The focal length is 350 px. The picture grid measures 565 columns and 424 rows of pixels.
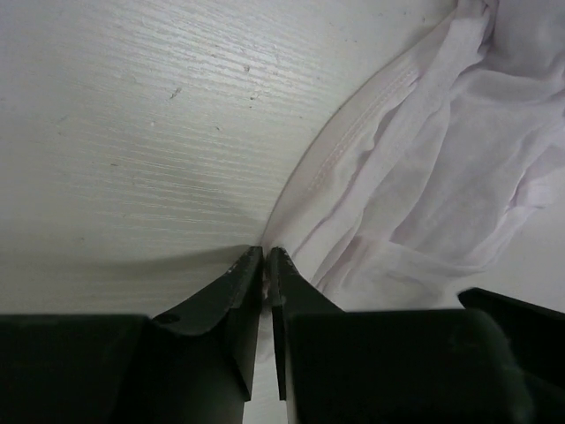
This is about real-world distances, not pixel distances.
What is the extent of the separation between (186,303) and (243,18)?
10.0cm

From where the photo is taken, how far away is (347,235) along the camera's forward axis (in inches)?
6.63

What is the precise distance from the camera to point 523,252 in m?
0.30

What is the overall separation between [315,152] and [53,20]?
0.10 m

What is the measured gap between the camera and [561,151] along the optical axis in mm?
219

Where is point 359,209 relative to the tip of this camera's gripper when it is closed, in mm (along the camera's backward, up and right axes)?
(-17, 20, 45)

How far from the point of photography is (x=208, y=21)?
0.383ft

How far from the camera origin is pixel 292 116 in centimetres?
14.4

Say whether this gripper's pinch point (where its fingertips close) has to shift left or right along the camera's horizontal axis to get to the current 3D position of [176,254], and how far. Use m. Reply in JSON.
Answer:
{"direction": "left", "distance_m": 0.034}

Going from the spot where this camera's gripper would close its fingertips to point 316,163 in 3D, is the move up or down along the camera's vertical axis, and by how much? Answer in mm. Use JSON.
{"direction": "up", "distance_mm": 40}

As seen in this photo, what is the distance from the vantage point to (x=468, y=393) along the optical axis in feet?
0.09

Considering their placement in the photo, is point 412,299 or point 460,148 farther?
point 412,299

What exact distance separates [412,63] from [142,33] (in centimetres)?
12.4

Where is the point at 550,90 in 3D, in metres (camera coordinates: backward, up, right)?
(-0.170, 0.063, 0.137)

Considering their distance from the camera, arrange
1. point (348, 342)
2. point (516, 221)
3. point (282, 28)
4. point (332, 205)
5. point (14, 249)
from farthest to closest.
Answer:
point (516, 221)
point (332, 205)
point (282, 28)
point (14, 249)
point (348, 342)

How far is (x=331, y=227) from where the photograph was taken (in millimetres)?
161

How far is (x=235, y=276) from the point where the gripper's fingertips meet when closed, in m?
0.04

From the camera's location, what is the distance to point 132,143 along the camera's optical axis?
0.12 metres

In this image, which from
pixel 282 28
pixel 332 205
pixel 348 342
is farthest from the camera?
pixel 332 205

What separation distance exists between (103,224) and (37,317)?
9.0cm

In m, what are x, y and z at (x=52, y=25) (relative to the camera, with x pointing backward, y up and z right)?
(-0.096, 0.054, -0.063)

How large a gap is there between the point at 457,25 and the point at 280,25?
0.312 ft

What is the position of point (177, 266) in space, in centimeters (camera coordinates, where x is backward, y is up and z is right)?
(-13.5, -1.9, -3.9)

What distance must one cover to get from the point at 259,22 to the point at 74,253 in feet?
0.34

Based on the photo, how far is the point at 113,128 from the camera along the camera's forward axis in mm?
111

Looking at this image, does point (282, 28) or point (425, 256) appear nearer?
point (282, 28)

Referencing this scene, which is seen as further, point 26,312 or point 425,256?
point 425,256
